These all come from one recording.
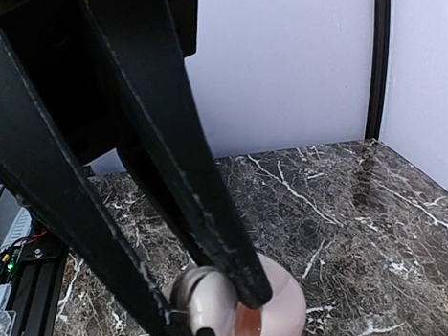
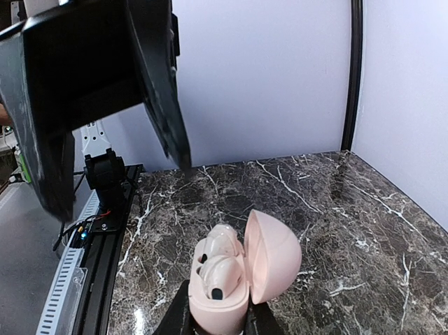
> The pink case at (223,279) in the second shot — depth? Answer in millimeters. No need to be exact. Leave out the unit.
71
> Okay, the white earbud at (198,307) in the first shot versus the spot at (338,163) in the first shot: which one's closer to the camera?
white earbud at (198,307) in the first shot
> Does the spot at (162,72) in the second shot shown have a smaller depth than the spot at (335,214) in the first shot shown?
yes
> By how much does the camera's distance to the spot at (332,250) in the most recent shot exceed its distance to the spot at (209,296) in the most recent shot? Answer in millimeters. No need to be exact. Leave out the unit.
322
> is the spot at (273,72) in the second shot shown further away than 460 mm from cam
yes
